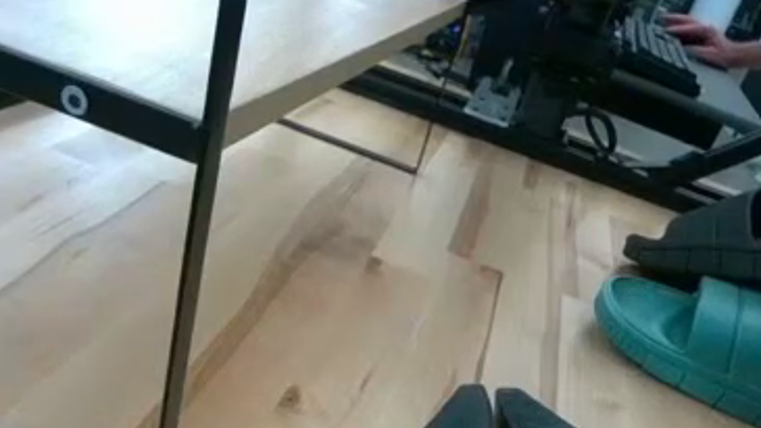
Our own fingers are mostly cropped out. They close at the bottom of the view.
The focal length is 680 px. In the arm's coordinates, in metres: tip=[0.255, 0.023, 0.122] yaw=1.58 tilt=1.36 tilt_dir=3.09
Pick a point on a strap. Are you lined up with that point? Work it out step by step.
Strap: pixel (755, 330)
Spot straight below the gripper: below the picture
Gap right in the picture ≈ 0.234 m
Gap up in the picture ≈ 0.264 m
Picture right, in the arm's axes = (cos(yaw), sin(yaw)) = (cos(1.58), sin(1.58)) = (-0.009, 1.000)
Picture up, in the arm's axes = (-sin(yaw), cos(yaw)) = (-1.000, -0.009)
Move = gap right × picture right + gap up × picture up = 0.234 × (-0.009, 1.000) + 0.264 × (-1.000, -0.009) = (-0.266, 0.232) m
Target = tip + move = (0.255, 0.023) + (-0.266, 0.232) = (-0.011, 0.255) m
Length of the move = √((-0.266)² + 0.232²) = 0.353 m
Lined up (within 0.02 m)? 0.353 ≥ 0.02, so no
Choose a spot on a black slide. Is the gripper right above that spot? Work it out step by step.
Black slide: pixel (755, 241)
Spot straight below the gripper: below the picture
Gap right in the picture ≈ 0.232 m
Gap up in the picture ≈ 0.312 m
Picture right, in the arm's axes = (cos(yaw), sin(yaw)) = (cos(1.58), sin(1.58)) = (-0.009, 1.000)
Picture up, in the arm's axes = (-sin(yaw), cos(yaw)) = (-1.000, -0.009)
Move = gap right × picture right + gap up × picture up = 0.232 × (-0.009, 1.000) + 0.312 × (-1.000, -0.009) = (-0.314, 0.229) m
Target = tip + move = (0.255, 0.023) + (-0.314, 0.229) = (-0.059, 0.252) m
Length of the move = √((-0.314)² + 0.229²) = 0.389 m
Lined up (within 0.02 m)? 0.389 ≥ 0.02, so no
